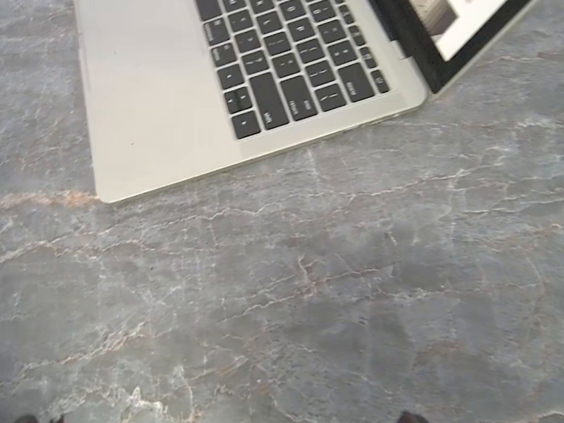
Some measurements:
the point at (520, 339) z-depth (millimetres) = 225
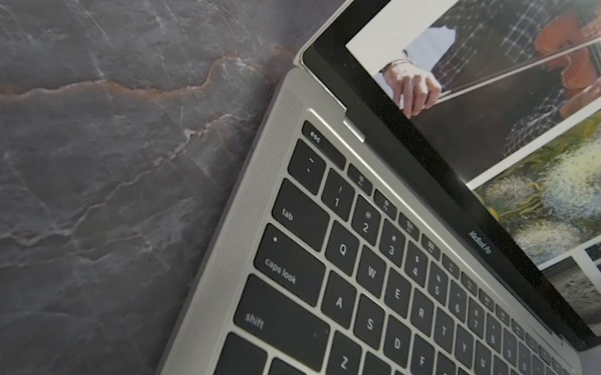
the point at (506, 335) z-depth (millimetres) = 249
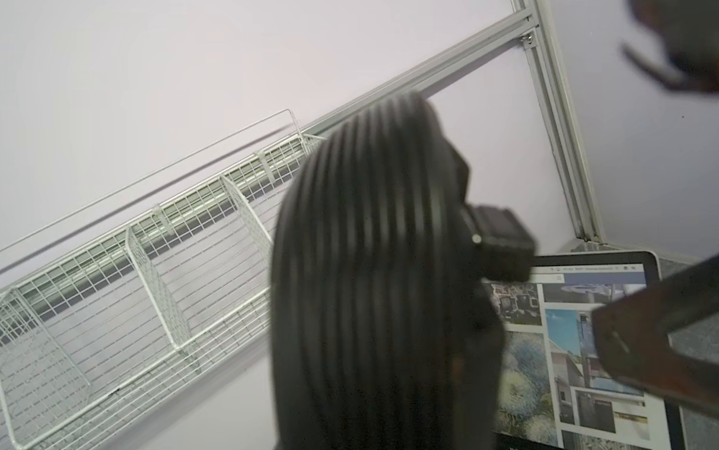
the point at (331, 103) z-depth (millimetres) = 541
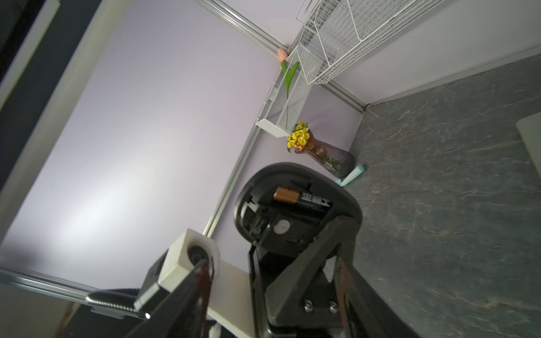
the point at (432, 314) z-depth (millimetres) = 342
